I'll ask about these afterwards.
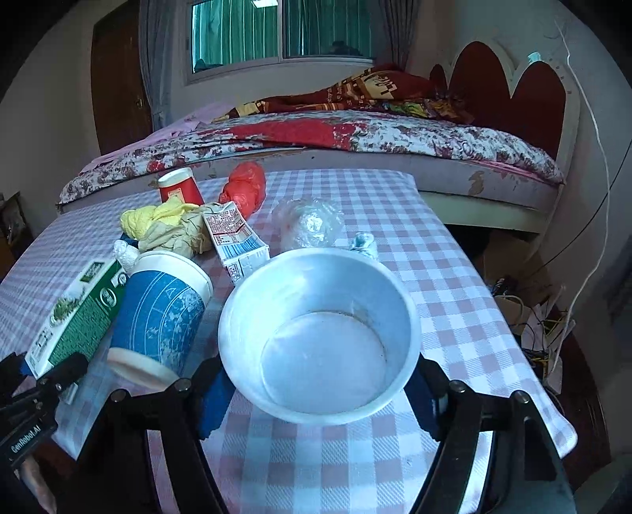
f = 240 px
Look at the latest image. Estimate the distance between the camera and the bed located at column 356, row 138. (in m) 0.487 metres
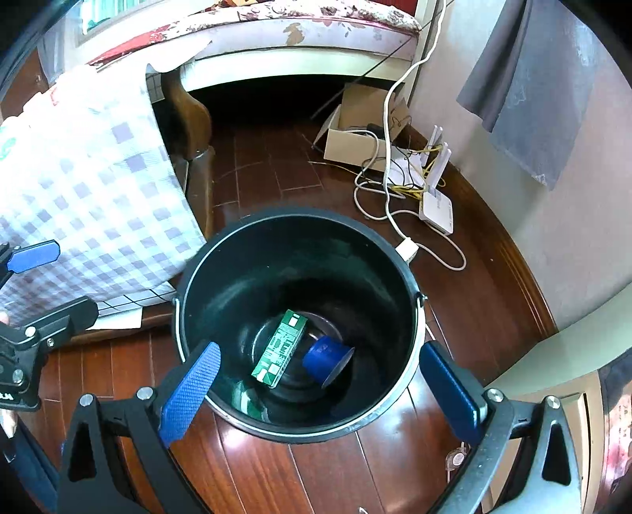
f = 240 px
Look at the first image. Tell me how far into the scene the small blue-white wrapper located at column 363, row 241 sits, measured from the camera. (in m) 0.207 metres
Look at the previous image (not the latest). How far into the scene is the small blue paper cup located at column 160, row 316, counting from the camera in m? 0.125 metres
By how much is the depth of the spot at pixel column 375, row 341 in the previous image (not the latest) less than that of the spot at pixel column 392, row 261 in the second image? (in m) 0.126 metres
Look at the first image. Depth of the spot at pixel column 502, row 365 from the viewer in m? 0.132 metres
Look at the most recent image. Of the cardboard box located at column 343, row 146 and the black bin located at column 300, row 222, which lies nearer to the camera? the black bin
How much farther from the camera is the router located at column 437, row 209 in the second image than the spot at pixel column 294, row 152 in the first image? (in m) 0.095 metres
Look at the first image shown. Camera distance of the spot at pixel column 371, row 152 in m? 0.496 metres
